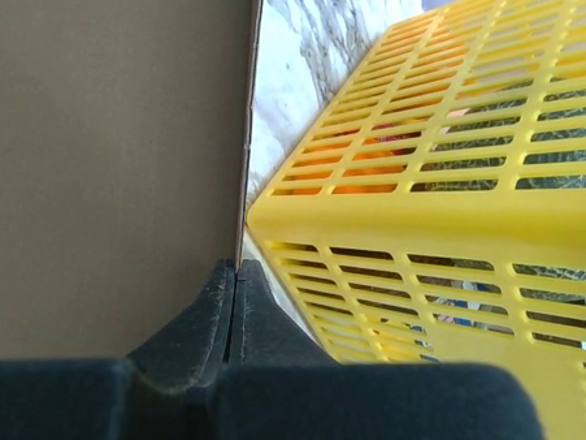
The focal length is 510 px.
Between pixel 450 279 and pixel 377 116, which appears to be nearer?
pixel 450 279

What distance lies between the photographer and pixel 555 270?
0.679ft

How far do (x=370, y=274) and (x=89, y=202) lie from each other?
16.6cm

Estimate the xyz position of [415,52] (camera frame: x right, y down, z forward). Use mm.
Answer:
(88, -121, 371)

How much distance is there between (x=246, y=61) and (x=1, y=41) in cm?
8.9

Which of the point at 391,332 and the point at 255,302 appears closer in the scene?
the point at 255,302

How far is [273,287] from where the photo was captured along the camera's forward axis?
1.169 ft

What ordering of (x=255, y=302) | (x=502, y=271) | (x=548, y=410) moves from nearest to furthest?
1. (x=255, y=302)
2. (x=502, y=271)
3. (x=548, y=410)

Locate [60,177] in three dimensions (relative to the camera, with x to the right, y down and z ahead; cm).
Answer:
(-7.9, -1.4, 16.7)

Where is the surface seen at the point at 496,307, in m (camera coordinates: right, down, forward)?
(0.096, 0.041, 0.247)

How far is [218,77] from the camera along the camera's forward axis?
16.3 centimetres

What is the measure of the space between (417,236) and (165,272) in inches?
4.74

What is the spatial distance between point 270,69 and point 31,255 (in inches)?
8.89

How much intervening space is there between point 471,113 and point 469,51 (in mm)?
74

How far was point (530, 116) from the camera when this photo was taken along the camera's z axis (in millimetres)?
242

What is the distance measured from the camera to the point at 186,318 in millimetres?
99

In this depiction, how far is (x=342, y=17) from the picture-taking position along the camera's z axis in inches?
16.32

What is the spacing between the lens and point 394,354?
33.1cm

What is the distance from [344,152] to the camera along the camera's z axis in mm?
308

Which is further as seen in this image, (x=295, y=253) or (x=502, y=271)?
(x=295, y=253)

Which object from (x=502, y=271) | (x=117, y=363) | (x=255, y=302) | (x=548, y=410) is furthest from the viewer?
(x=548, y=410)

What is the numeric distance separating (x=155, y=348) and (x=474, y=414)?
6.2cm

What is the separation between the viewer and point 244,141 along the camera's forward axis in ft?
0.527
